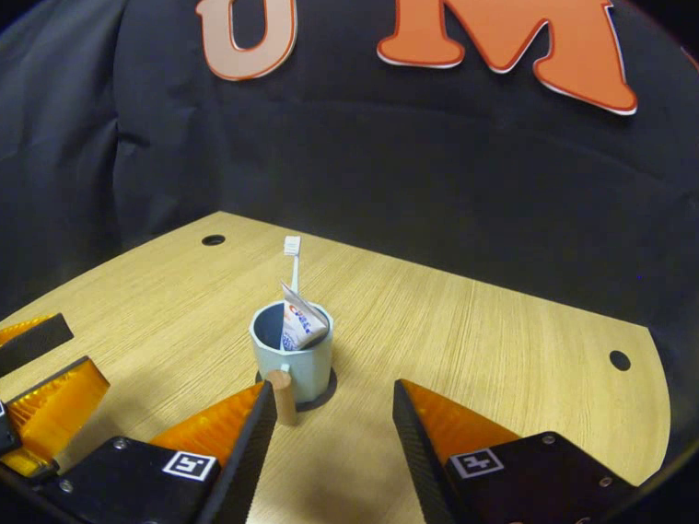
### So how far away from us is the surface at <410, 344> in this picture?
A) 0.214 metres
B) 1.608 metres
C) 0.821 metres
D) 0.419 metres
D

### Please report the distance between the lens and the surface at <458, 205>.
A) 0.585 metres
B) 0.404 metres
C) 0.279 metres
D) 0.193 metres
B

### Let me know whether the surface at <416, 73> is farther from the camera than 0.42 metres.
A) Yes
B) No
B

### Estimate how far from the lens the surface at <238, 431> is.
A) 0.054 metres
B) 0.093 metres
B

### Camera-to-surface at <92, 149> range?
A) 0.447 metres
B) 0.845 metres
A

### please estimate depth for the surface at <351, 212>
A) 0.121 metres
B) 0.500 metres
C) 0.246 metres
B

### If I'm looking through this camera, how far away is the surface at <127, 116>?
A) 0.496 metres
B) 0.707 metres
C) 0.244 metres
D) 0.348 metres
A

